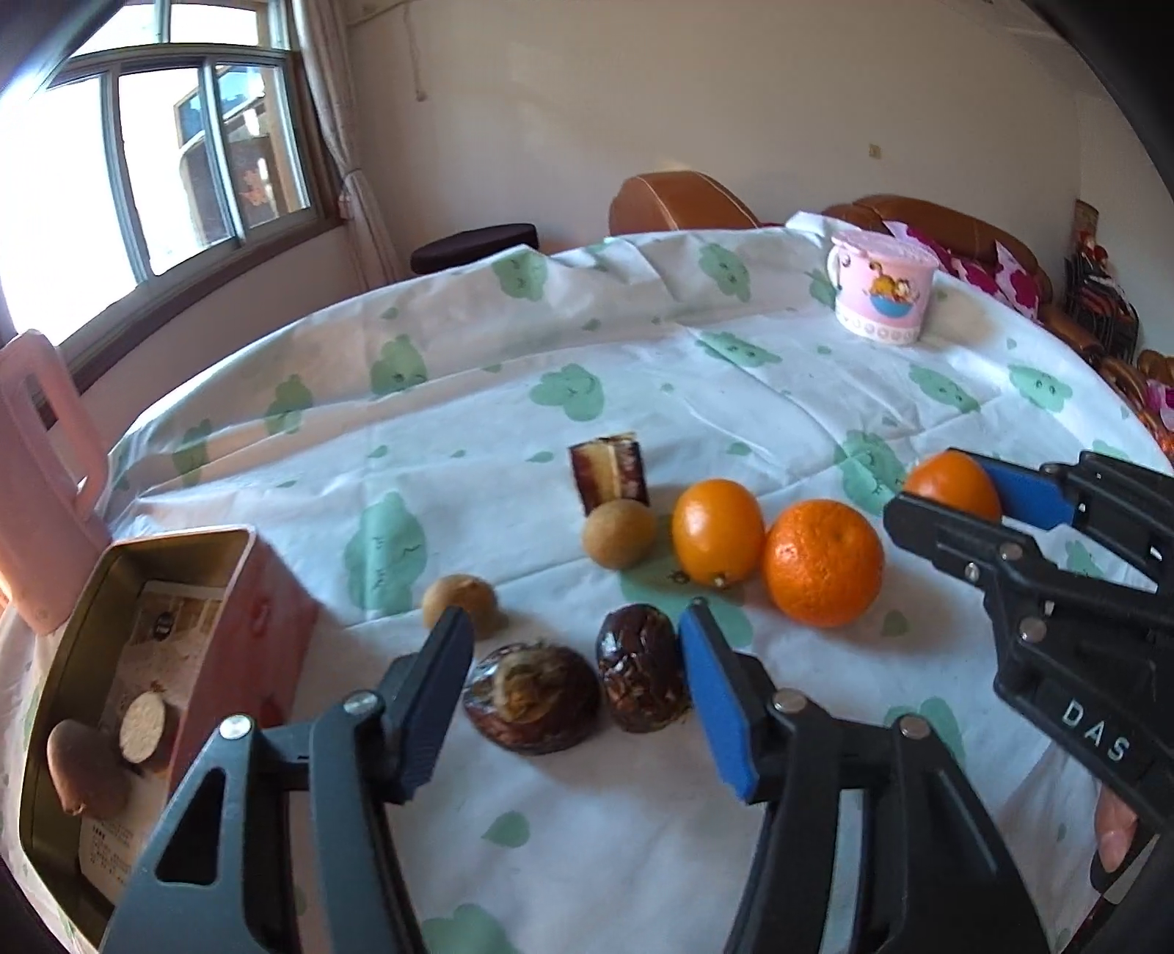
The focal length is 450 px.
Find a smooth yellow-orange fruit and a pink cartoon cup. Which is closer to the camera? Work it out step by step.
Smooth yellow-orange fruit: pixel (719, 531), depth ≈ 14.6 cm
Pink cartoon cup: pixel (882, 276), depth ≈ 26.1 cm
Compare the depths: 14.6 < 26.1
Closer: smooth yellow-orange fruit
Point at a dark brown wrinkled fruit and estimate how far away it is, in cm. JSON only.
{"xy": [532, 700], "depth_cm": 11.4}
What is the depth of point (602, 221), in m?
2.017
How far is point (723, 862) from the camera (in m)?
0.090
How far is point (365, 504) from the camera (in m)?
0.212
